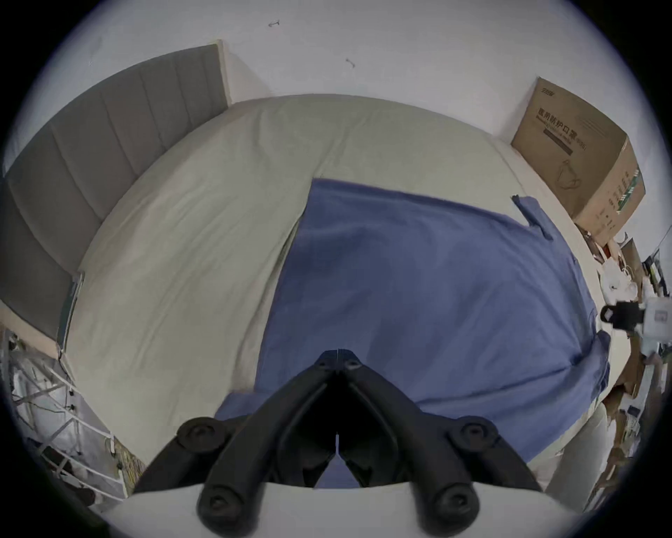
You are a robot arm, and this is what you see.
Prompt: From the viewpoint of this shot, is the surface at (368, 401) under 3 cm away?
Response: no

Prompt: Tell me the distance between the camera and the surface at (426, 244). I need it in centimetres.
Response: about 22.4 cm

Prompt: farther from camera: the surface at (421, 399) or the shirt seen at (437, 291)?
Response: the shirt seen at (437, 291)

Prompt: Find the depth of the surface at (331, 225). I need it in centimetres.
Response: about 23.1 cm

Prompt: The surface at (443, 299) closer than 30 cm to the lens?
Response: yes

